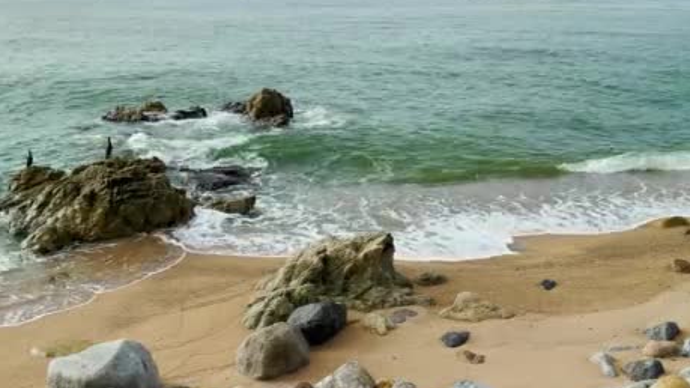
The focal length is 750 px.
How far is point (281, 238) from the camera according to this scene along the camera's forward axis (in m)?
19.9

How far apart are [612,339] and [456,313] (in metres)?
2.88

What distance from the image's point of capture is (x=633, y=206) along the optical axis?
22370 mm

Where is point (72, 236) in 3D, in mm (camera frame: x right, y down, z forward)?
(-7075, 1111, 19594)

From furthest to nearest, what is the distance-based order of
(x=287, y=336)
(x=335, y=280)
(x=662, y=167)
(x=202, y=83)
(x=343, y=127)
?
(x=202, y=83)
(x=343, y=127)
(x=662, y=167)
(x=335, y=280)
(x=287, y=336)

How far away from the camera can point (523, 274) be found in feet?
55.3

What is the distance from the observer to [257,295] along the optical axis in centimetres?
1542

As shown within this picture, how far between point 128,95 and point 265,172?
15482 millimetres

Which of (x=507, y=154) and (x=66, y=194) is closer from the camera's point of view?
(x=66, y=194)

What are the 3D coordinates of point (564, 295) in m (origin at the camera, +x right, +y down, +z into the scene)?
(4.57, 2.11, 15.54)

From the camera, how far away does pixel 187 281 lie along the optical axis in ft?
56.2

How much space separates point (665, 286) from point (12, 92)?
112ft

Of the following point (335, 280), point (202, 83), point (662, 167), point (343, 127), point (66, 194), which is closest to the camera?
point (335, 280)

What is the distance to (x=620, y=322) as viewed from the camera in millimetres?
13625

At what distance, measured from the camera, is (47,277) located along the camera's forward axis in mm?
17627

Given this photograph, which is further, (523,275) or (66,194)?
(66,194)

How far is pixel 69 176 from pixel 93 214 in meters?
2.45

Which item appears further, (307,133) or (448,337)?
(307,133)

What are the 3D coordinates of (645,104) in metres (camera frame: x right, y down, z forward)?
(15.07, -4.48, 37.12)

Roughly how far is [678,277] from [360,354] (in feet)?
26.3

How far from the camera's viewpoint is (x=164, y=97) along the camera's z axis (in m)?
38.1

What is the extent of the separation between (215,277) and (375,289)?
4138 millimetres

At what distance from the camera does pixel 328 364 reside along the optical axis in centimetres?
1261
